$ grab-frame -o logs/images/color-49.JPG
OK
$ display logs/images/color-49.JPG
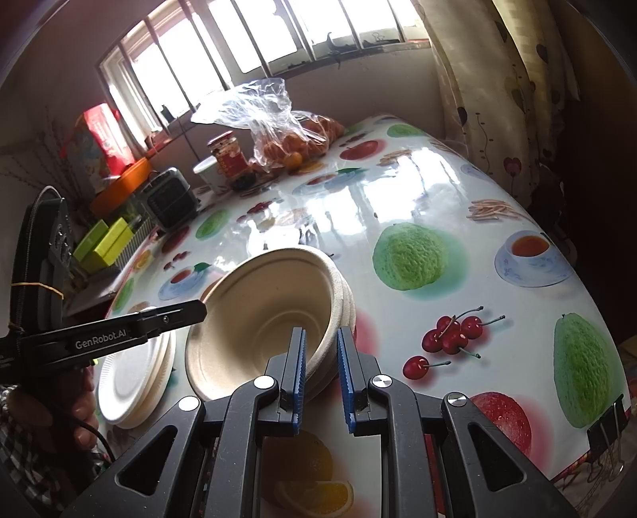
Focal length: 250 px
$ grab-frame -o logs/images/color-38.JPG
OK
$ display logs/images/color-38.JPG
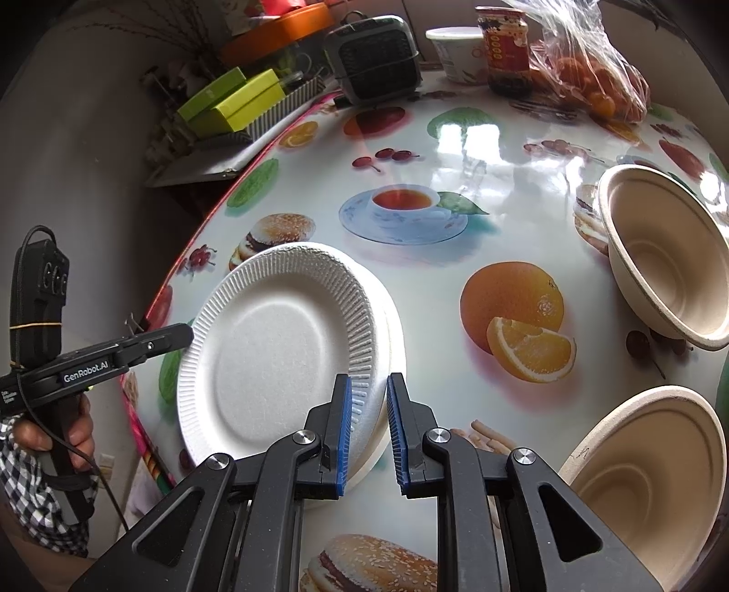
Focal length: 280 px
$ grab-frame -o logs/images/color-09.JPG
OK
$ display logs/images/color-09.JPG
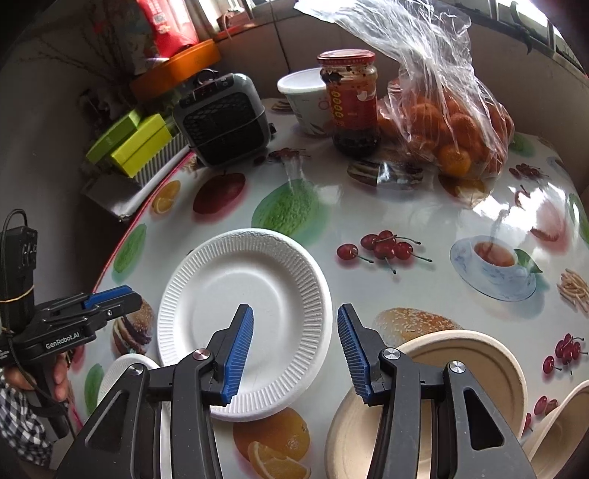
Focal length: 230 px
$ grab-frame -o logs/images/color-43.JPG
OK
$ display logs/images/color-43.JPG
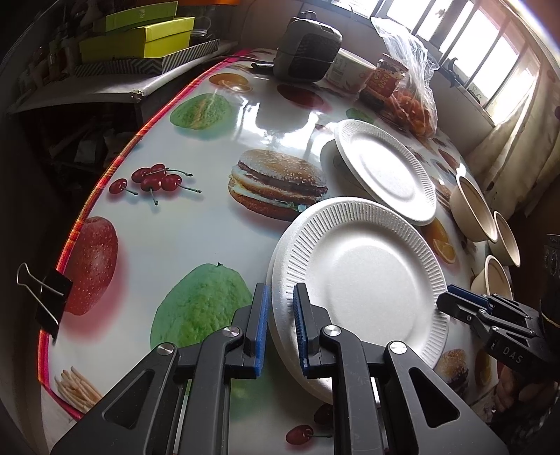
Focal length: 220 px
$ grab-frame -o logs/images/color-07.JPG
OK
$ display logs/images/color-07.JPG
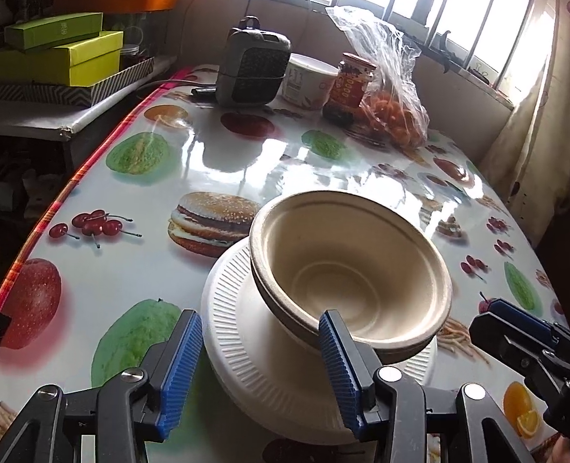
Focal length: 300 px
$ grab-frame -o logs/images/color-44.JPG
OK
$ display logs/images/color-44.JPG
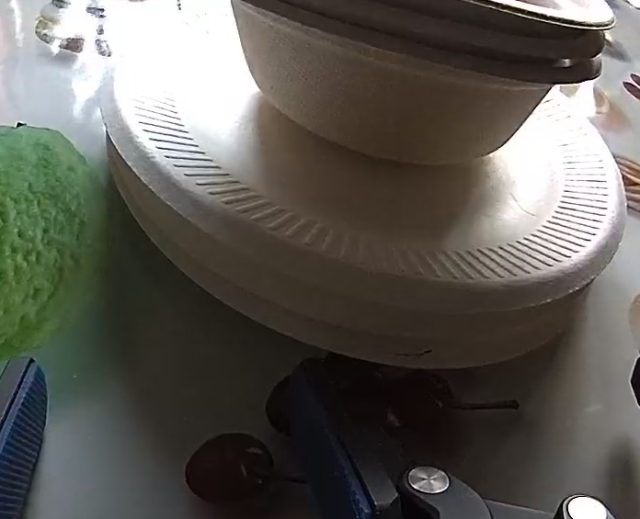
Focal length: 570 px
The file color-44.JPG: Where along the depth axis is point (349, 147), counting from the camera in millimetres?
I'd say 157 mm.
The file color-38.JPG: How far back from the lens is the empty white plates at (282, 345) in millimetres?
163 mm.
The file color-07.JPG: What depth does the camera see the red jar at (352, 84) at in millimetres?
Its depth is about 474 mm.
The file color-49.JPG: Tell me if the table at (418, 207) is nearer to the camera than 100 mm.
No.
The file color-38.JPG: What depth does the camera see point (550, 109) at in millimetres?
It's about 222 mm away.
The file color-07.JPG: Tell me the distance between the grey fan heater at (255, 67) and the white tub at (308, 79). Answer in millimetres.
My estimate is 135 mm.
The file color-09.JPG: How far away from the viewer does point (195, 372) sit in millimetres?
About 63 mm.
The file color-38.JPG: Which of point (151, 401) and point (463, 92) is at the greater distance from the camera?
Point (463, 92) is the farther one.
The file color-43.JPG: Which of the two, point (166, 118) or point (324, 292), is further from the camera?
Point (166, 118) sits farther back.
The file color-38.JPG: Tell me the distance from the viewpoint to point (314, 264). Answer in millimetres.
It's roughly 168 mm from the lens.
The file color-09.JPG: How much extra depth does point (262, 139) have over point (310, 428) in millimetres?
It's 188 mm deeper.
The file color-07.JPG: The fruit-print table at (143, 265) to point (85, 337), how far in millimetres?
Roughly 74 mm in a straight line.
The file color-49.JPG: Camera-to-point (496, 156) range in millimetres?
That's 368 mm.
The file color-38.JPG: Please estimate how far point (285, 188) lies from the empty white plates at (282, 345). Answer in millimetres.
Straight line: 205 mm.
